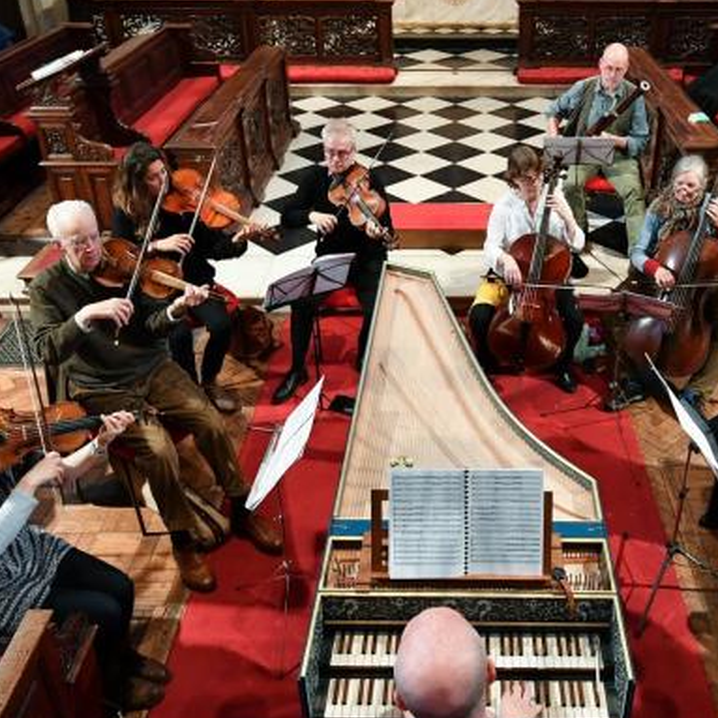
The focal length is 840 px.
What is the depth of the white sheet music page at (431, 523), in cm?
236.7
